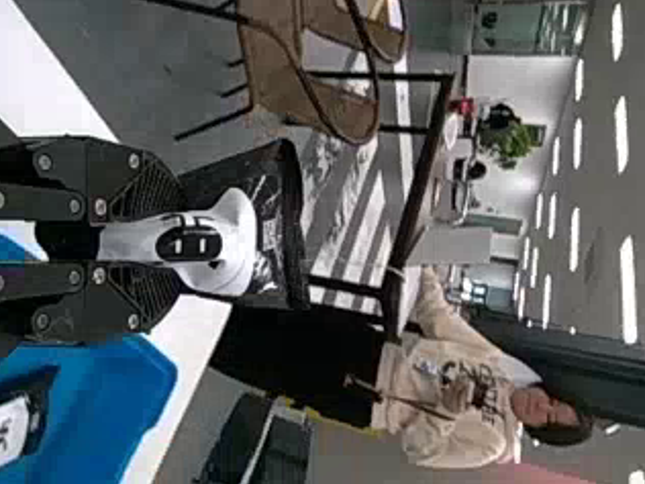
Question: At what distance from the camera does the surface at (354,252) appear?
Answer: It's about 432.9 cm away.

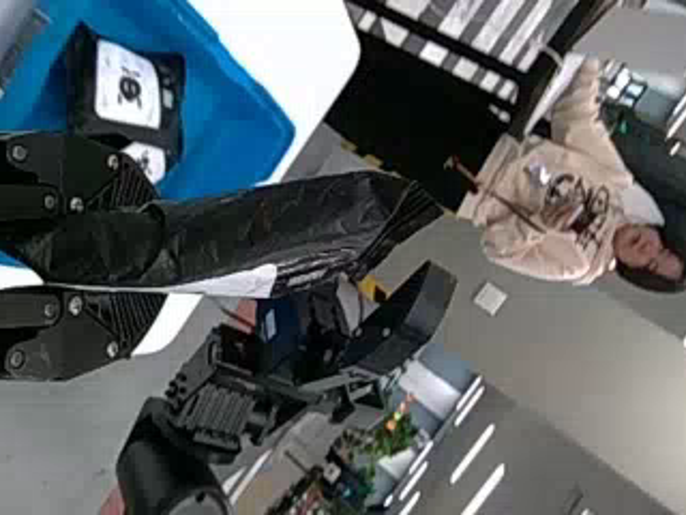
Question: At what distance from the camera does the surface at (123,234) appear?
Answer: It's about 12.4 cm away.

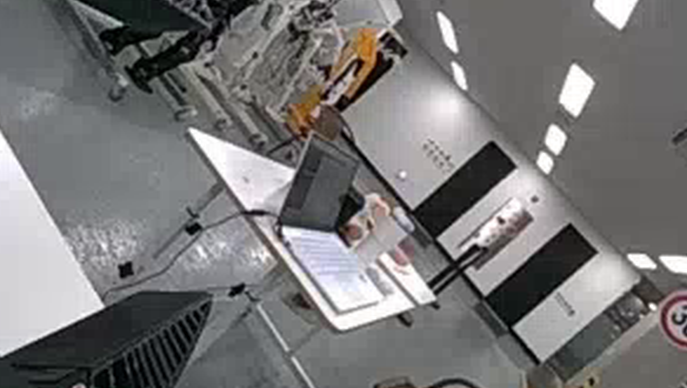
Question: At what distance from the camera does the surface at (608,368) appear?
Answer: It's about 699.5 cm away.

